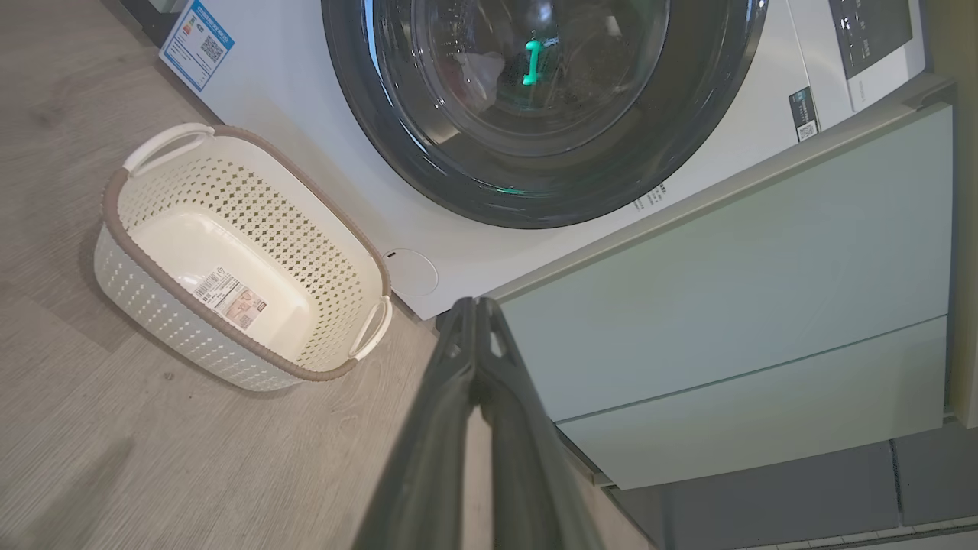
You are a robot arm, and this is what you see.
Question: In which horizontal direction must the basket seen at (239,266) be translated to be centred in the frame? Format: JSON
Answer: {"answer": "right"}

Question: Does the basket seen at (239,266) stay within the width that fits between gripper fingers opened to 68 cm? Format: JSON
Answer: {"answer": true}

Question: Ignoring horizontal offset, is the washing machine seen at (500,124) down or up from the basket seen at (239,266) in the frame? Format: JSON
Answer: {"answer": "up"}

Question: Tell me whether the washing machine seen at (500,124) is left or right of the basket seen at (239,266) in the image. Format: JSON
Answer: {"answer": "right"}

